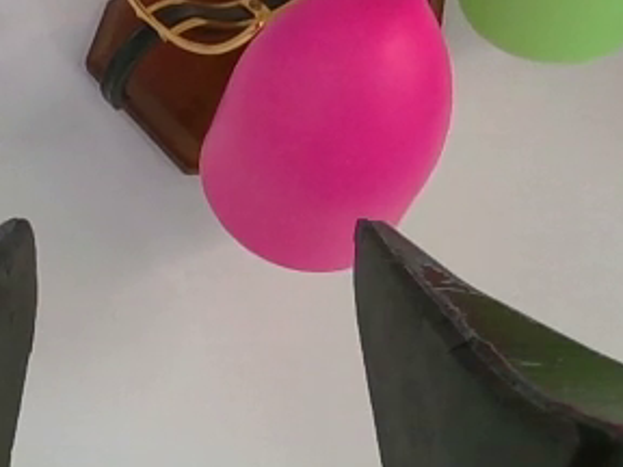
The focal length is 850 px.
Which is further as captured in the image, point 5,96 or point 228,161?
point 5,96

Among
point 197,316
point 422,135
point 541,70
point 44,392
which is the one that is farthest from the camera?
point 541,70

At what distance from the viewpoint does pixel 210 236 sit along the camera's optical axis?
43.9 centimetres

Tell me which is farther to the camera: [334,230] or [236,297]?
[236,297]

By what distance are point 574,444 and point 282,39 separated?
216mm

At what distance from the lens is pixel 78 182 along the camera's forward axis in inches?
17.17

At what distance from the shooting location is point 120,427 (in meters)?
0.394

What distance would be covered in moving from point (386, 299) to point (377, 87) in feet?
0.452

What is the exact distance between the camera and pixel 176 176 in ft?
1.469

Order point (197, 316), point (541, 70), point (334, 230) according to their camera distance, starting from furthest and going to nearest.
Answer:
point (541, 70)
point (197, 316)
point (334, 230)

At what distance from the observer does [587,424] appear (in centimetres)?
6.8

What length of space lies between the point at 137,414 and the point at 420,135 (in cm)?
20.9

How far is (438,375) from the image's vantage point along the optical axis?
0.103 m

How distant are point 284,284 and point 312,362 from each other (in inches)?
1.63

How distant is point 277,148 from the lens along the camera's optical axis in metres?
0.274

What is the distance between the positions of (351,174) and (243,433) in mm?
180

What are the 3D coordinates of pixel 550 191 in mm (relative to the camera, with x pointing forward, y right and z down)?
(488, 131, -25)

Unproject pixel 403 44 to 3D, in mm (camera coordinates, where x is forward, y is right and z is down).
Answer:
(255, 27, -57)

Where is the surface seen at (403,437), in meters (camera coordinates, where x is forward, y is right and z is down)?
(0.121, 0.012, 0.028)

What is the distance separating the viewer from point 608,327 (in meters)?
0.461

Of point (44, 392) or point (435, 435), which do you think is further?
point (44, 392)

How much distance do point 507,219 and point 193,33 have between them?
200 millimetres

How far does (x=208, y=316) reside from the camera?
42.2cm
